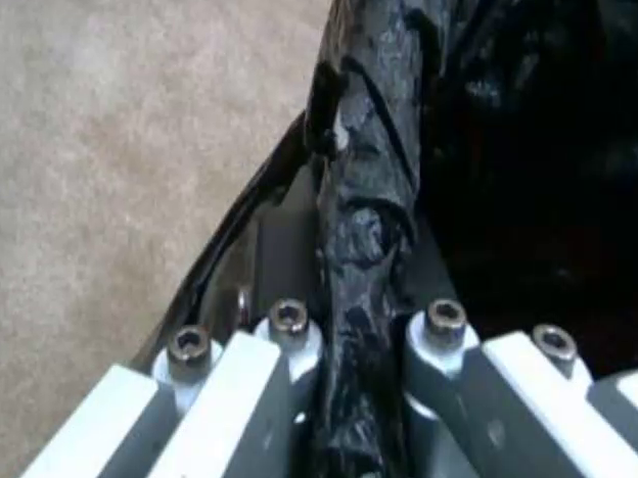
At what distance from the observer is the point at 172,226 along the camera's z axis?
54.9 centimetres

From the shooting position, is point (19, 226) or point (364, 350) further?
point (19, 226)

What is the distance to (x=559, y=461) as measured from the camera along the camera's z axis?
0.066 metres

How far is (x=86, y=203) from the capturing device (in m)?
0.501

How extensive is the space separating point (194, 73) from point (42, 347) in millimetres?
392

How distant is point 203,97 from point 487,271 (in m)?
0.549

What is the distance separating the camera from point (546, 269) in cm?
22.4

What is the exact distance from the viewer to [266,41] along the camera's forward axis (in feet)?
2.843

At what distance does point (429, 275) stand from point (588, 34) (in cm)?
11.9

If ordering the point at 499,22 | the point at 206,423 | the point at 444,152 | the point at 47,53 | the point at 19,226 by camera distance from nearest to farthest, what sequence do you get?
1. the point at 206,423
2. the point at 499,22
3. the point at 444,152
4. the point at 19,226
5. the point at 47,53

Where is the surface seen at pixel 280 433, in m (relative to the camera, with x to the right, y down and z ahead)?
(-0.006, 0.024, 0.085)

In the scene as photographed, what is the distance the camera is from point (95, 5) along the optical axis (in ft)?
2.169

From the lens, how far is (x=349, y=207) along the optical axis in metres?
0.101

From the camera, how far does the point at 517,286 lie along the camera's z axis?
226mm

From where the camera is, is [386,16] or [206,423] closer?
[206,423]

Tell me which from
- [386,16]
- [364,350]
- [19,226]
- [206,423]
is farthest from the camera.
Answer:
[19,226]

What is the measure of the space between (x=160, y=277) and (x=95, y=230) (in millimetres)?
74

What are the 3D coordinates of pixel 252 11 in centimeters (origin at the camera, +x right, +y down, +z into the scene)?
(-12.2, -31.2, 89.0)

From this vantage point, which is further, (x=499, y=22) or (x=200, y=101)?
(x=200, y=101)

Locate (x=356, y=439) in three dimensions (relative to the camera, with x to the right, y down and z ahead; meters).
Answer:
(0.006, 0.025, 0.087)

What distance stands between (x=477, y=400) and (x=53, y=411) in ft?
1.308

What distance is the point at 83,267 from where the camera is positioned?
0.466m
